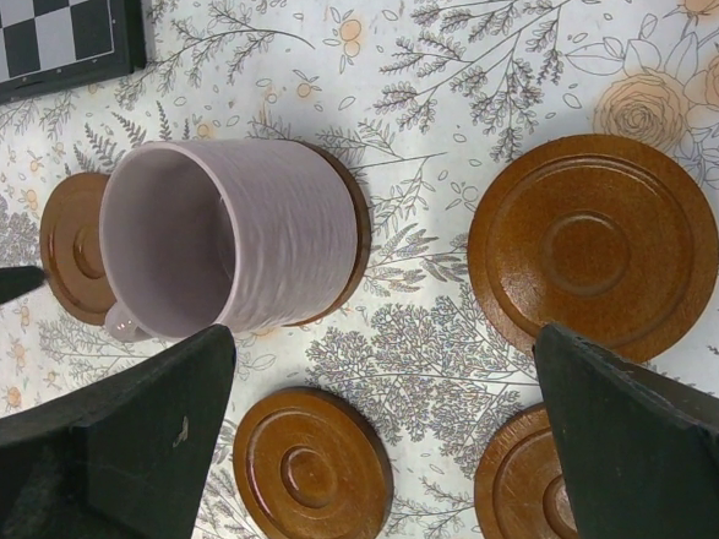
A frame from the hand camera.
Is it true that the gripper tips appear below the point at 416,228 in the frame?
yes
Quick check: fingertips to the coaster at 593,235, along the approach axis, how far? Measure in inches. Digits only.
3.4
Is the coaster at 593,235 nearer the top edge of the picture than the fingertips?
yes
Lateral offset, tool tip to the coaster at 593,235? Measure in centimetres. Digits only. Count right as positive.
9.6
